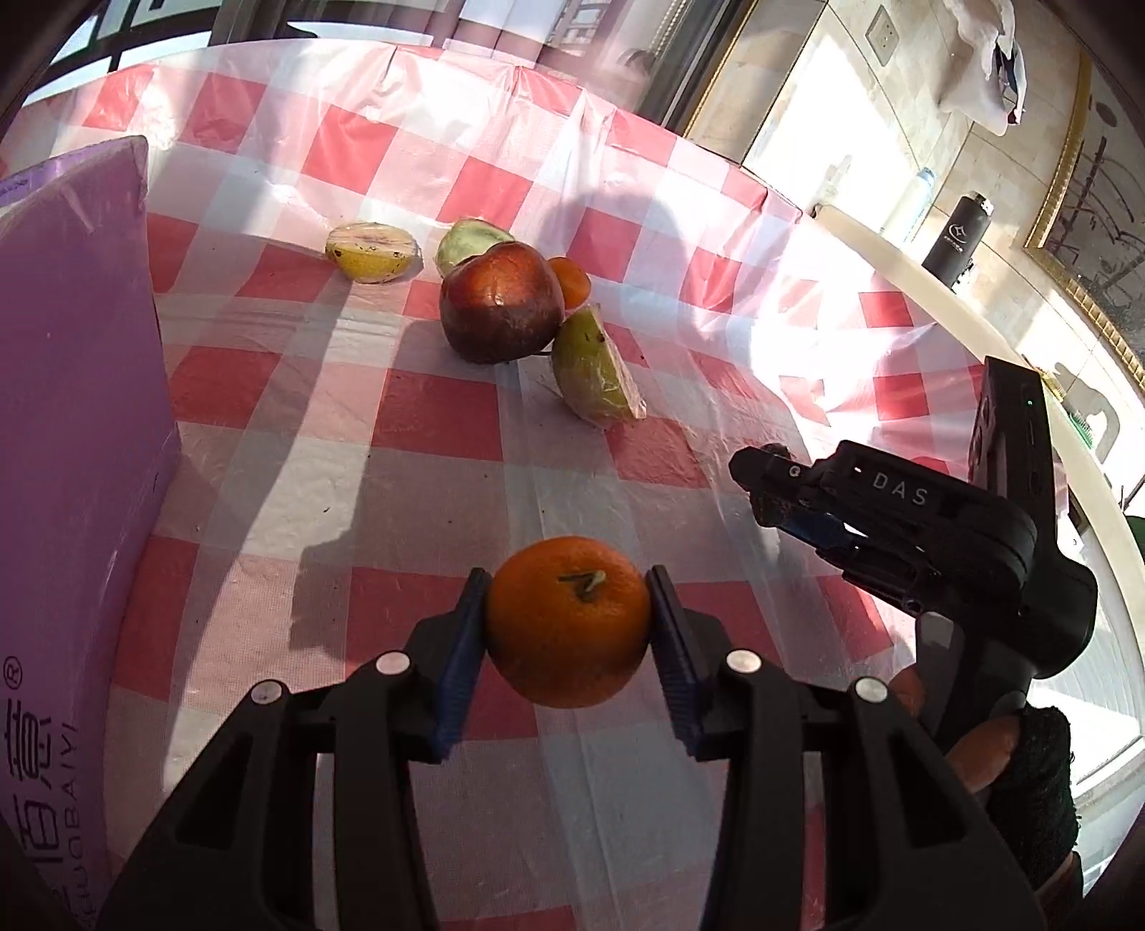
Which has the larger depth value, the orange tangerine or the small orange?
A: the small orange
B: the orange tangerine
=> A
Would a 8 centimetres slot accommodate the wrapped green wedge widthwise?
A: No
B: Yes
=> B
How wide is the orange tangerine where the fingers would close on it?
A: 3.8 centimetres
B: 2.0 centimetres
=> A
Measure the straight-line distance from the red apple at x=502, y=301 to the checked tablecloth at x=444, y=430.
A: 10.8 centimetres
B: 6.4 centimetres
=> B
The wrapped green wedge is how far from the camera?
A: 19.4 centimetres
B: 1.9 centimetres
C: 4.1 centimetres
D: 9.0 centimetres
=> A
How far is the red apple from me, looking through this camera?
A: 18.8 centimetres
B: 9.9 centimetres
=> A
